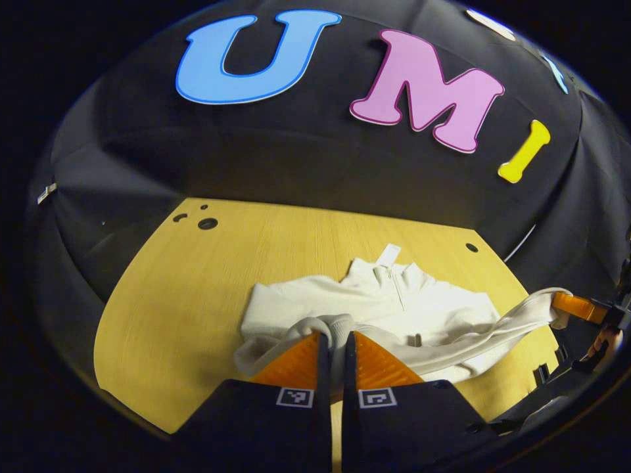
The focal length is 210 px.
### The white garment at [403, 305] is how far from the camera?
Options: 36.0 cm | 64.6 cm
36.0 cm

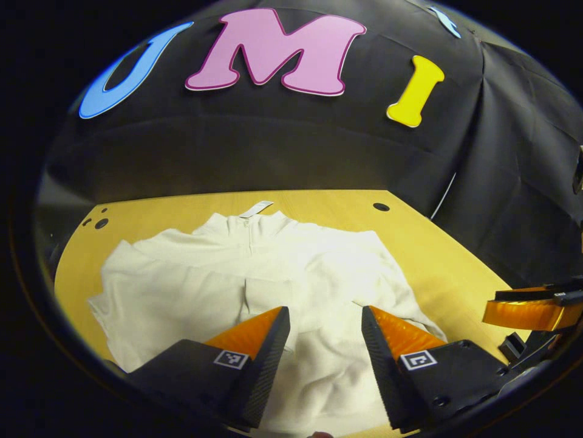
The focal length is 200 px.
### The cream-white garment at [254, 274] is how far from the camera?
Options: 19.2 cm | 28.0 cm | 13.2 cm
28.0 cm

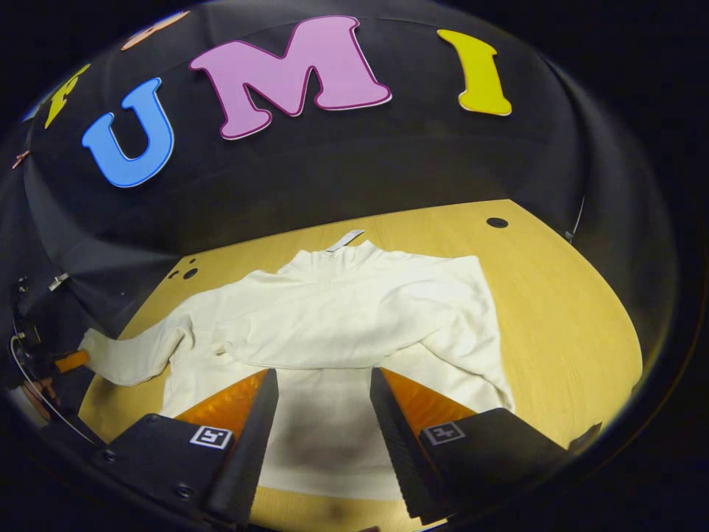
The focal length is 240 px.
### The spot at [343, 427] is how far from the camera?
Options: 20.1 cm | 10.3 cm
20.1 cm

